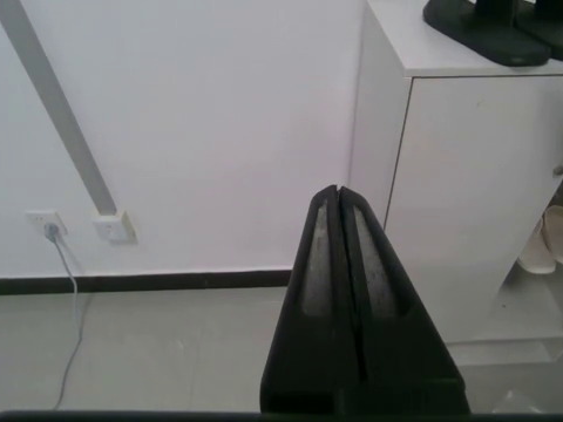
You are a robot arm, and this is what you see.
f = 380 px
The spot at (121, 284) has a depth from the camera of 111.4 cm.
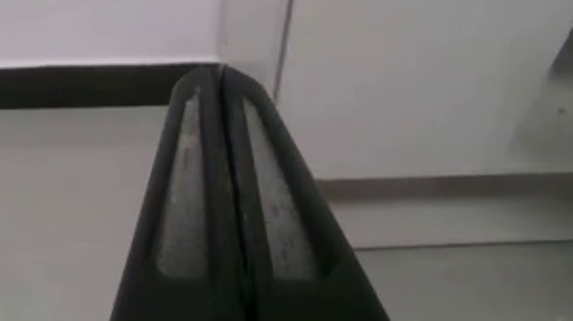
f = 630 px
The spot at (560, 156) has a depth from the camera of 75.6 cm.
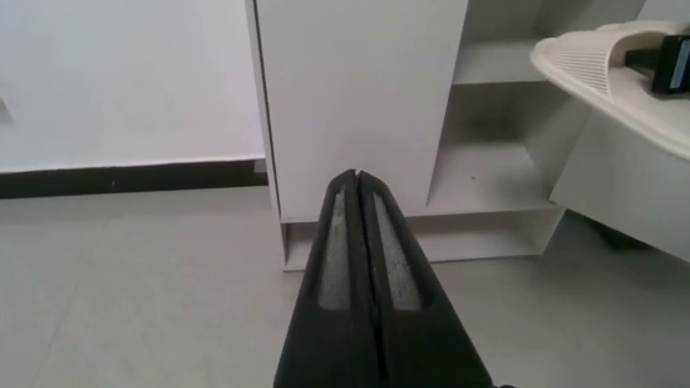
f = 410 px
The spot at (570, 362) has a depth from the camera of 68.6 cm.
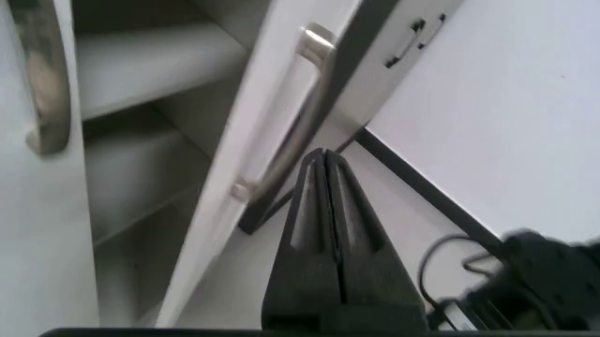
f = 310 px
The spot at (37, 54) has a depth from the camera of 12.3 cm.
